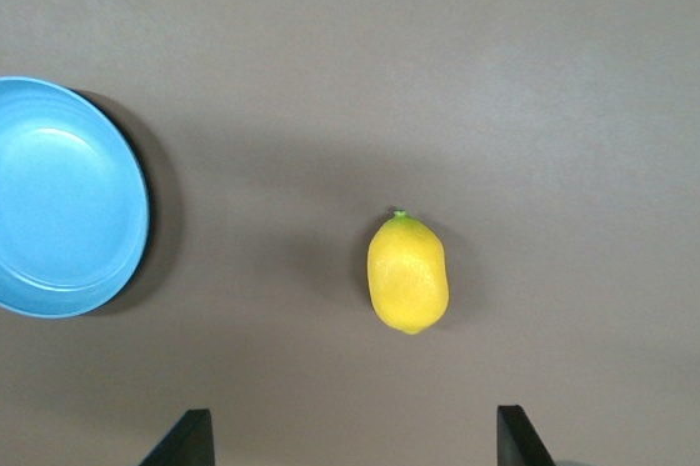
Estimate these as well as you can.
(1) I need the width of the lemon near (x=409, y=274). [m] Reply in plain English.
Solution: From the image, the width of the lemon near (x=409, y=274) is estimated at 0.057 m.
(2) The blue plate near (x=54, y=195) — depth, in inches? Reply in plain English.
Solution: The distance between the lens and the blue plate near (x=54, y=195) is 15.9 in.
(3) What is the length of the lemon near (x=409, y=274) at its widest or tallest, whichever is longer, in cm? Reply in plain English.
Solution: The longest measurement of the lemon near (x=409, y=274) is around 9.2 cm.
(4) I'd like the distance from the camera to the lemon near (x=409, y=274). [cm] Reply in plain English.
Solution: The lemon near (x=409, y=274) sits 33.0 cm from the camera.
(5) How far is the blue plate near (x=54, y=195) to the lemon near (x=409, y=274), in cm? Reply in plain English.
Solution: A string stretched from the blue plate near (x=54, y=195) to the lemon near (x=409, y=274) would measure 31.1 cm.
